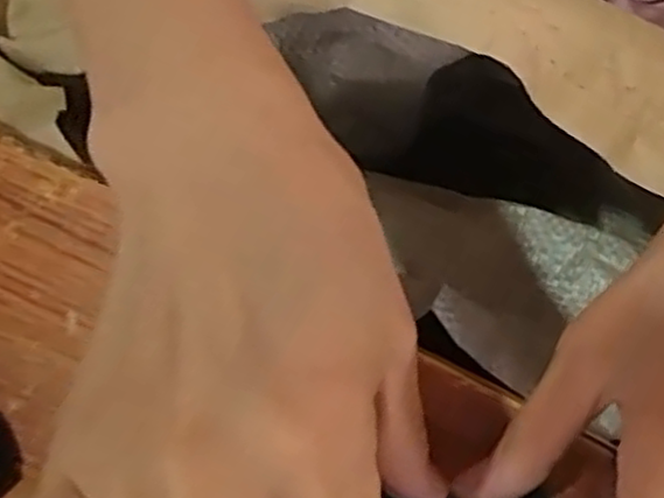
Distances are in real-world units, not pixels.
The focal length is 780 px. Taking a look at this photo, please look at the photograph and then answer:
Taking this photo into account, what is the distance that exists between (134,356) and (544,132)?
9.88 inches

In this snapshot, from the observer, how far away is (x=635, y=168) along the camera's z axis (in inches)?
9.56

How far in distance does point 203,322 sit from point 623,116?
0.157 meters

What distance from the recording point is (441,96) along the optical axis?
0.366m

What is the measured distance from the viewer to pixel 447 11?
0.254m

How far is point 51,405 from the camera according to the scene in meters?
0.260

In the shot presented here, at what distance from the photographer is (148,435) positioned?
17.0cm

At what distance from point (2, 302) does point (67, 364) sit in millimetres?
29

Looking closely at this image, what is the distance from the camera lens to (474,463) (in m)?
0.220

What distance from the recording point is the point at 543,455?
20.2 cm

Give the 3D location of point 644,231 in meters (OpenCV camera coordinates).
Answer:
(0.156, -0.007, 0.368)

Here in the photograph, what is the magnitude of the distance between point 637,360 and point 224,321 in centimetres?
9.2

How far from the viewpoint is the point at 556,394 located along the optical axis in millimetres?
199

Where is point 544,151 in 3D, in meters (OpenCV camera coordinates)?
(0.105, -0.048, 0.373)

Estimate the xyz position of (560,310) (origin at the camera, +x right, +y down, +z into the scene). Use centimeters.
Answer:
(10.3, 2.9, 34.3)

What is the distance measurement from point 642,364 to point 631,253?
172mm

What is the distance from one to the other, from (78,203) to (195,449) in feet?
0.439

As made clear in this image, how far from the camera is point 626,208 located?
0.373 m
